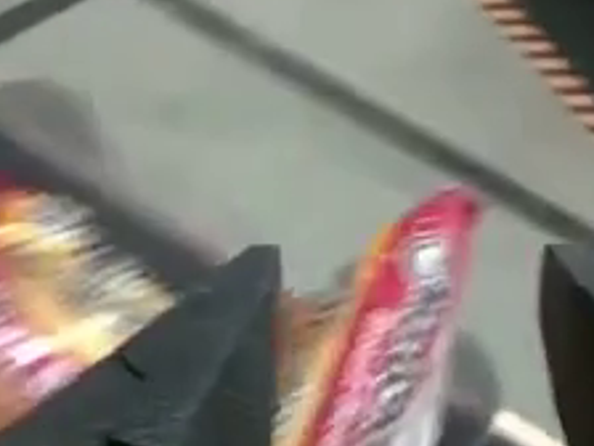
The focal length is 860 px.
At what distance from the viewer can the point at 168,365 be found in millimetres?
75

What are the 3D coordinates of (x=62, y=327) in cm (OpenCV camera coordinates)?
(-6.6, 2.9, 25.4)

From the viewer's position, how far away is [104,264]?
0.268 meters

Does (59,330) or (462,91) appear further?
(462,91)

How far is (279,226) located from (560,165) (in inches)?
24.78

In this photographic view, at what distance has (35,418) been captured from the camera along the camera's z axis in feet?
0.221

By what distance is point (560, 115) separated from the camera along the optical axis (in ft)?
5.840

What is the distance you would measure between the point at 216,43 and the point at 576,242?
78.3 cm

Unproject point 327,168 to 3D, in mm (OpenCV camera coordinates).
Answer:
(56, -98, 1511)

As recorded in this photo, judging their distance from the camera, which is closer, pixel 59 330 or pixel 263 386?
pixel 263 386

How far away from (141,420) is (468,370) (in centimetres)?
20.1

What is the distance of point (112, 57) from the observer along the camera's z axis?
5.226ft

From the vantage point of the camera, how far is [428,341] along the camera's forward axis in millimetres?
205

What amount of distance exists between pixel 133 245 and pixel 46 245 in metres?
0.027

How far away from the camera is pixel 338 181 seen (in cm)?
149.8

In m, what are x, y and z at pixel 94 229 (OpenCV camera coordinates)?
(-0.062, 0.001, 0.273)

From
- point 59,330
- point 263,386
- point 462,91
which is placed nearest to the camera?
point 263,386

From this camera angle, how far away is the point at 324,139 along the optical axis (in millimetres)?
1563

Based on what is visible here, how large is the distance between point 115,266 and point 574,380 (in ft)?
0.637

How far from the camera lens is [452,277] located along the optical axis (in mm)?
214

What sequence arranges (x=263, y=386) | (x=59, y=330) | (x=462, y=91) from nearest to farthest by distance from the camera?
1. (x=263, y=386)
2. (x=59, y=330)
3. (x=462, y=91)

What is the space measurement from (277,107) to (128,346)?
1.530 m
